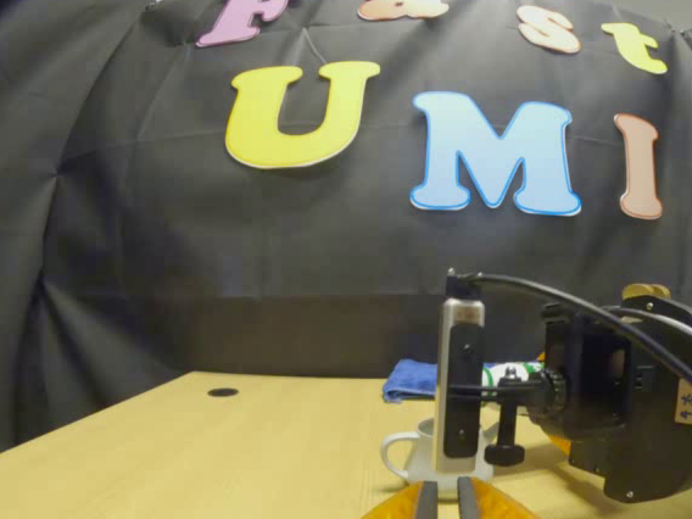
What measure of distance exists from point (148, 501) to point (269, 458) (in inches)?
6.39

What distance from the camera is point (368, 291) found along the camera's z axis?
2.535ft

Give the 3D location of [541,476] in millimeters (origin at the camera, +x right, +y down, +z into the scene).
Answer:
(184, 243, 291)

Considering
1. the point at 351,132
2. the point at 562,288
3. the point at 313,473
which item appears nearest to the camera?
the point at 313,473

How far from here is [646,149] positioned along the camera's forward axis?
2.449 feet

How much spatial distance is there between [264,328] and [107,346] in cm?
42.5

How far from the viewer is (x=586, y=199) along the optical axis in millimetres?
745

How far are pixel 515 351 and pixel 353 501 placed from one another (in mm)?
579

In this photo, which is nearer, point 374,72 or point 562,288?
point 562,288

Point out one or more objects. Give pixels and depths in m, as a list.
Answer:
- teapot (419, 453): 0.309 m
- table (145, 500): 0.268 m

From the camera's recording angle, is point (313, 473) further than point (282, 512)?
Yes

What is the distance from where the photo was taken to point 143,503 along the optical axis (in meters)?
0.261

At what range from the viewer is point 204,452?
398mm

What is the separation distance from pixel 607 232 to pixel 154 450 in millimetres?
962

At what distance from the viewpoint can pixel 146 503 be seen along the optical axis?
26.1cm

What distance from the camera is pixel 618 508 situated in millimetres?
202

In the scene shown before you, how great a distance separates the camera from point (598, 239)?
73.2 centimetres

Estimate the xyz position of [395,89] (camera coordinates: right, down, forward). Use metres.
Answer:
(0.089, -0.449, 0.822)
